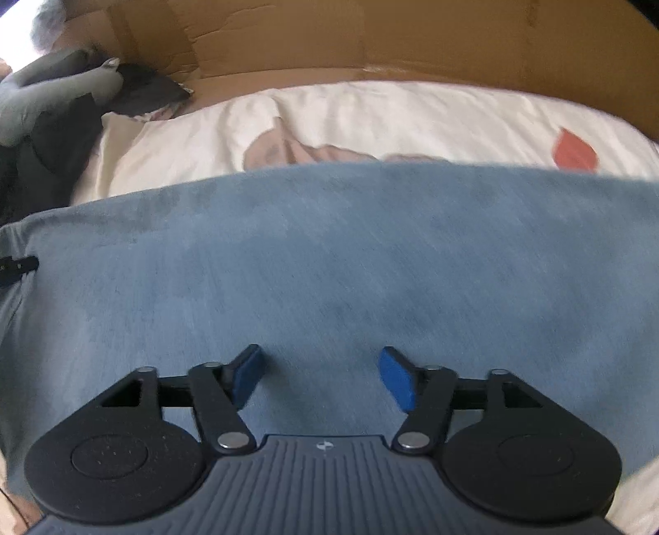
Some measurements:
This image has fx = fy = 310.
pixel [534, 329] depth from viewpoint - 142 mm
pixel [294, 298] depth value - 169 mm
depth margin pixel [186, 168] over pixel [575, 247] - 136 mm
